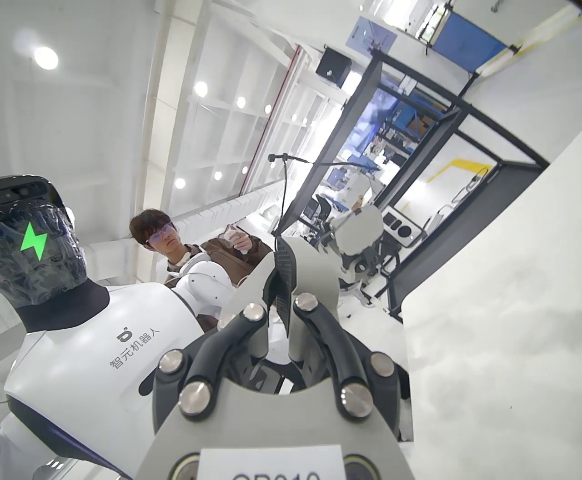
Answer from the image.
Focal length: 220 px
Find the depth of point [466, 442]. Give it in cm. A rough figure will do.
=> Roughly 25 cm
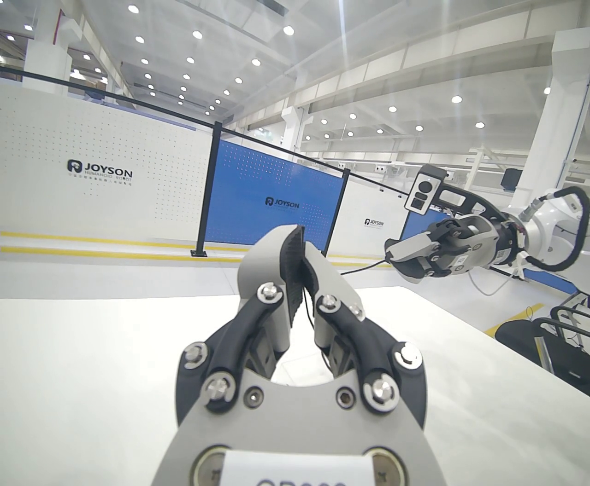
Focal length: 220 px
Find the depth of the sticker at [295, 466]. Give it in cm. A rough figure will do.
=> Roughly 5 cm
